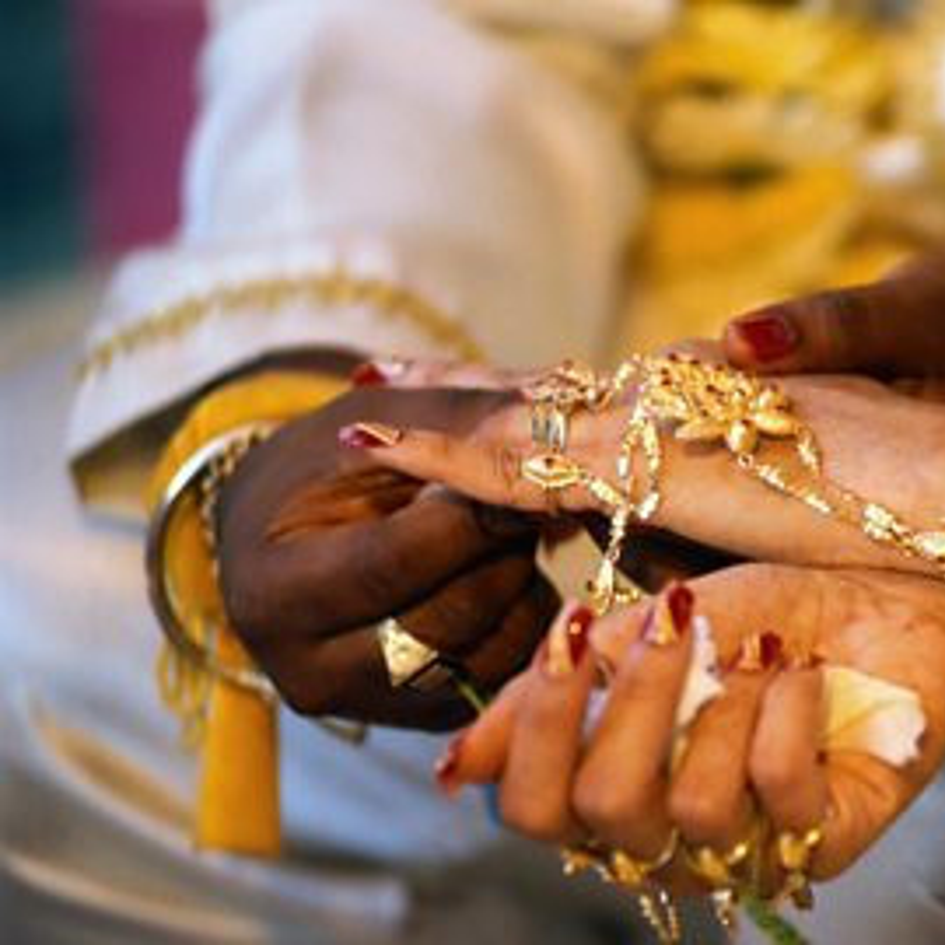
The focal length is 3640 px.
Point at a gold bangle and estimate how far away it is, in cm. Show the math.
Pixel: (159, 530)
Endpoints: (197, 666), (208, 442)
Size in pixels = √((208 − 197)² + (666 − 442)²) = 224 px
Physical size ≈ 6.8 cm
Depth = focal length × physical size ÷ size in pixels = 3640 × 6.8 ÷ 224 = 110.5 cm
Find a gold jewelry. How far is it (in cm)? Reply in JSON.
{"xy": [729, 428], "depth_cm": 94.3}
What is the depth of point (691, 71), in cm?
151.5
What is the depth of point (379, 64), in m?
1.39
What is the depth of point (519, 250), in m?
1.36
